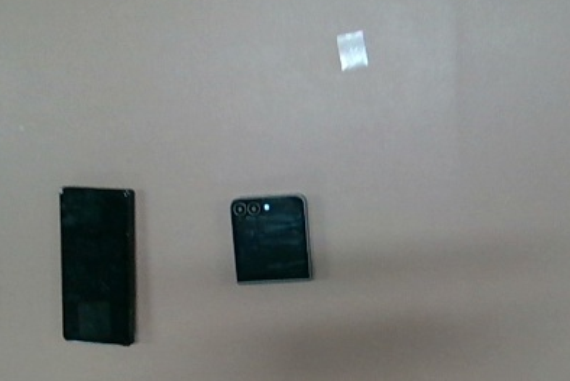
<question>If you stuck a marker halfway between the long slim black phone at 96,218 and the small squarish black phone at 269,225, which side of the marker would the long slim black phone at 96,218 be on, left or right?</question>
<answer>left</answer>
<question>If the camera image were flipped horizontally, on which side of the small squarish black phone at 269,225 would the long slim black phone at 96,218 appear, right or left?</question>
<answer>right</answer>
